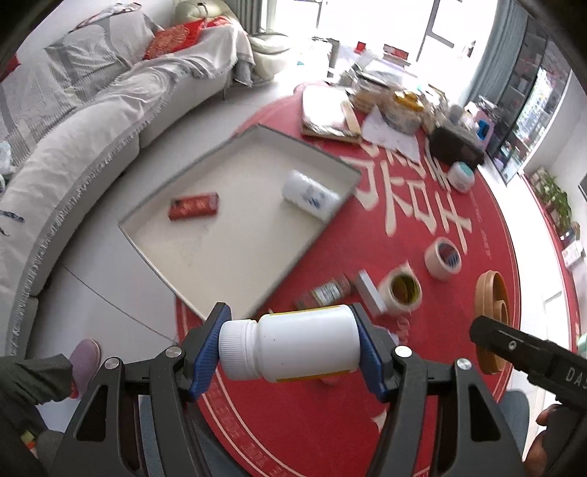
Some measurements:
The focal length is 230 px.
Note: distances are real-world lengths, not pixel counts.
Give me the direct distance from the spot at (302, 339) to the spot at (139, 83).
111.5 cm
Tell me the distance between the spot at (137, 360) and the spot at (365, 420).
68.3 cm
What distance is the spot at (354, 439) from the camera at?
16.6 cm
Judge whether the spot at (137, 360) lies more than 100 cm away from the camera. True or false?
False
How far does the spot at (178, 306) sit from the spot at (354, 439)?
24.1 cm
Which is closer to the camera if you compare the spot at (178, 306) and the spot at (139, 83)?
The spot at (178, 306)
